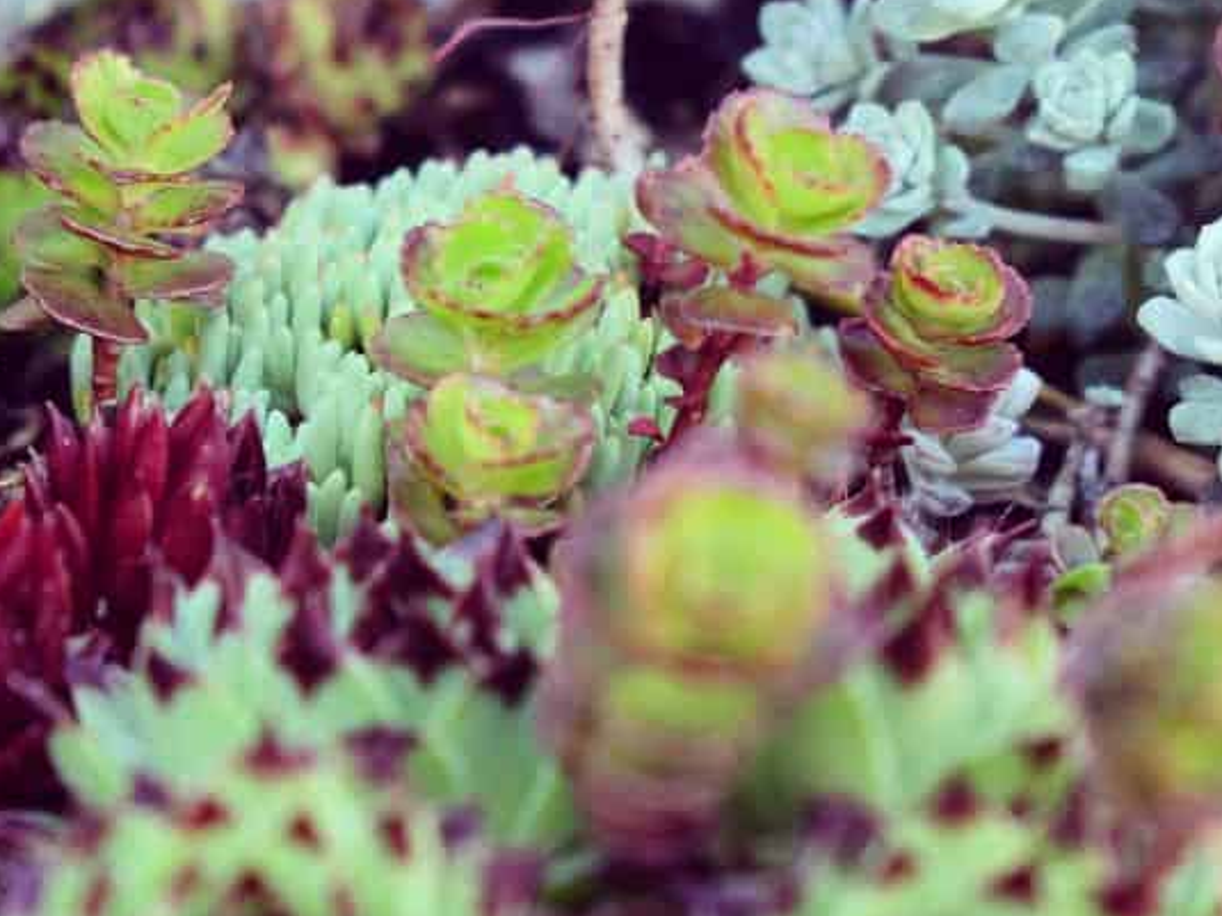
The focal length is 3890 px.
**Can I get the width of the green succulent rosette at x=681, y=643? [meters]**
0.019m.

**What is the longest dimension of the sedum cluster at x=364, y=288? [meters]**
0.058m.

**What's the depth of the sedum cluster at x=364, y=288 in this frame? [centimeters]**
38.8cm.

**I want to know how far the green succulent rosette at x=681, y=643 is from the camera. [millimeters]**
275mm.

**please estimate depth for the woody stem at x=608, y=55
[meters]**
0.411m.

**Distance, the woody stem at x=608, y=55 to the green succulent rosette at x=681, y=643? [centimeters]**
14.5cm.

